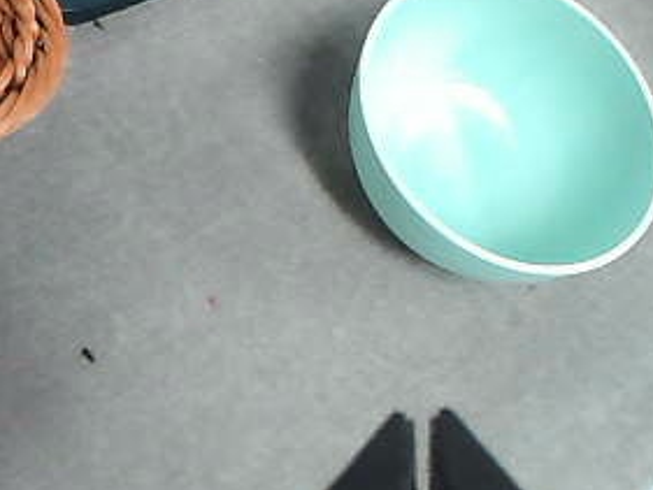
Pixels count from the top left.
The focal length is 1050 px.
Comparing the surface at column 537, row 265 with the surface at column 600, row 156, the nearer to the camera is the surface at column 537, row 265.
